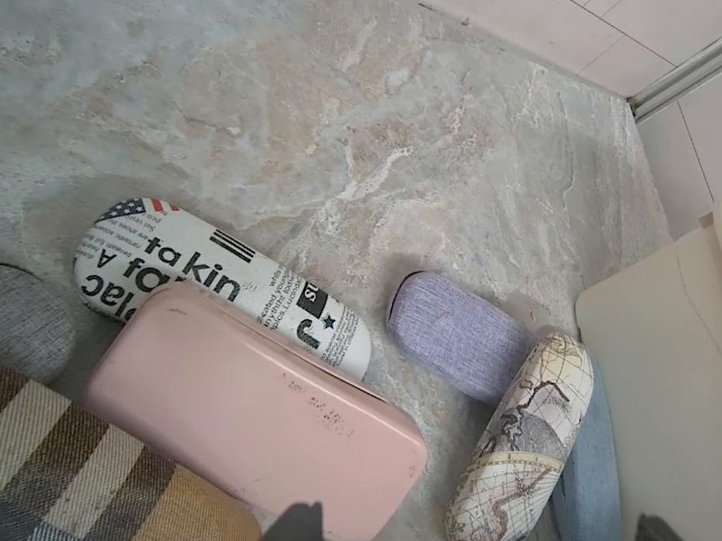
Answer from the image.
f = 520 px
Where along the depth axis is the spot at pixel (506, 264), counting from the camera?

45.3 cm

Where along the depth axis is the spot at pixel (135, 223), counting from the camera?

28.7 cm

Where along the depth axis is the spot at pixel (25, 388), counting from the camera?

23.0 cm

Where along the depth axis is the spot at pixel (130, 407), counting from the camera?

25.9 cm

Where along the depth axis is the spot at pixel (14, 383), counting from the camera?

22.8 cm

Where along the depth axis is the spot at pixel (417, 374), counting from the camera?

37.5 cm

